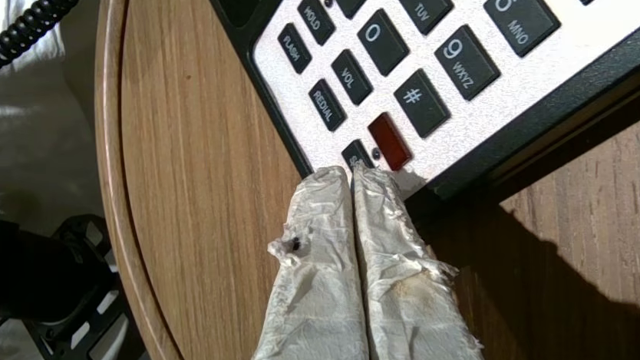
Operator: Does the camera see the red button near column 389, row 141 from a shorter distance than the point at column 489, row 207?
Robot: Yes.
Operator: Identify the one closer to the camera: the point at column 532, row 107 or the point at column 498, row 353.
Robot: The point at column 532, row 107.
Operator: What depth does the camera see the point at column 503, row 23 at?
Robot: 11.2 centimetres.
